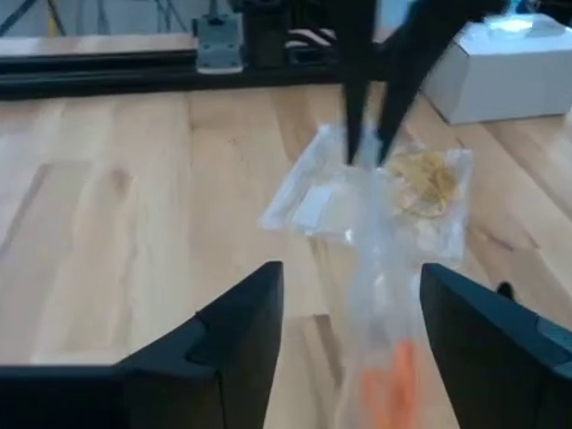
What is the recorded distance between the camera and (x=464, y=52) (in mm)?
395

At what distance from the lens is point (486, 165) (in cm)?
38.7

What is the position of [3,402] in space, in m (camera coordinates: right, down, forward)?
(-0.024, 0.016, 0.037)

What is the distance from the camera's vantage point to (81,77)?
1.567ft

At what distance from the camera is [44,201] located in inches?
13.92

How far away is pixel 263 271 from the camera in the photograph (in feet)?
0.33

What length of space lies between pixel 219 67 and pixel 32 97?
20.4cm

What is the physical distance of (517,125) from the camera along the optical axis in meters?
0.44

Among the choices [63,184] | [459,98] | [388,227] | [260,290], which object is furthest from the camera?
[459,98]

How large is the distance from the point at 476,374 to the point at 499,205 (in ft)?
1.02

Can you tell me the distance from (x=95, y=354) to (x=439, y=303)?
22.8cm

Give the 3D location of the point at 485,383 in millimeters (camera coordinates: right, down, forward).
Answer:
(36, 30, 72)

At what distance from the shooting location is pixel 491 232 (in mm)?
322

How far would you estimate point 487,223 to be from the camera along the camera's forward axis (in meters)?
0.33

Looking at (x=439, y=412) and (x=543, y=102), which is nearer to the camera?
(x=439, y=412)

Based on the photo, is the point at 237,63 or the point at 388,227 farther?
the point at 237,63

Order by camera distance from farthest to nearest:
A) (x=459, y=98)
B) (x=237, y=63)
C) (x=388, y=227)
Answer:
(x=237, y=63) → (x=459, y=98) → (x=388, y=227)

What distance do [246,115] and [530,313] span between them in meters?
0.41

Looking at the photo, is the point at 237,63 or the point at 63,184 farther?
the point at 237,63

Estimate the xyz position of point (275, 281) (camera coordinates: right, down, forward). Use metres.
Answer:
(-0.002, 0.015, 0.092)

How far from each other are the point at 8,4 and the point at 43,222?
342.1cm

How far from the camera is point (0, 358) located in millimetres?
254

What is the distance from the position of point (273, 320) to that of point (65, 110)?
0.46m
